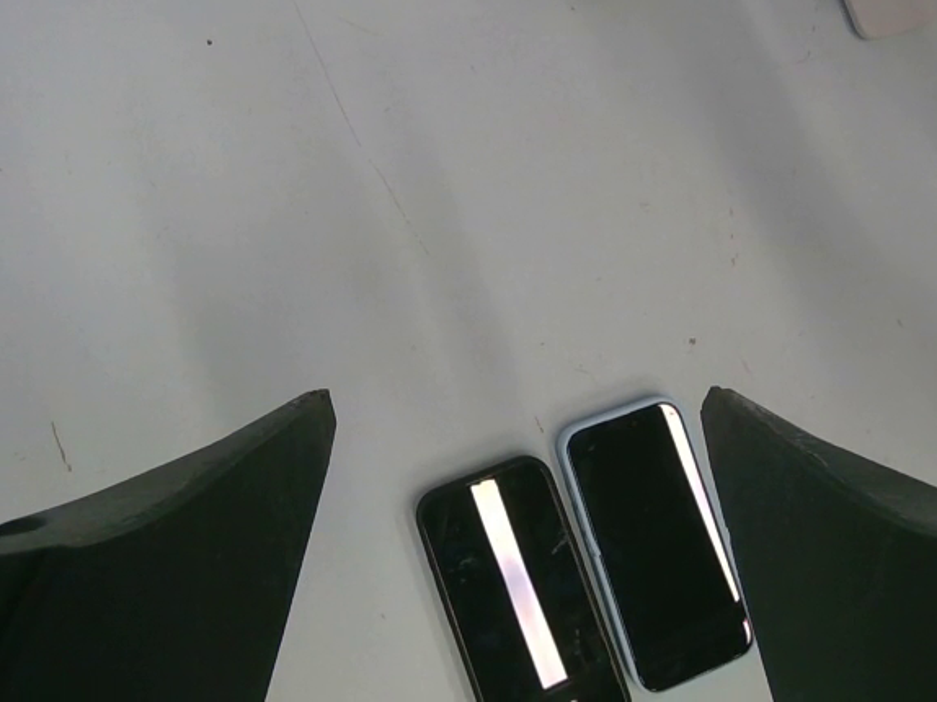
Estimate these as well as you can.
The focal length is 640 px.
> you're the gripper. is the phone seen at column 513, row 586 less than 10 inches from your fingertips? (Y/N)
Y.
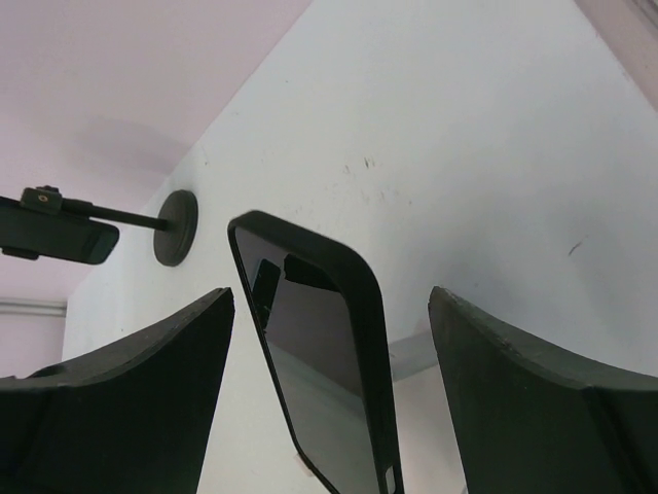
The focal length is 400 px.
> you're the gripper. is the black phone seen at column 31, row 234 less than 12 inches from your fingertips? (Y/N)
N.
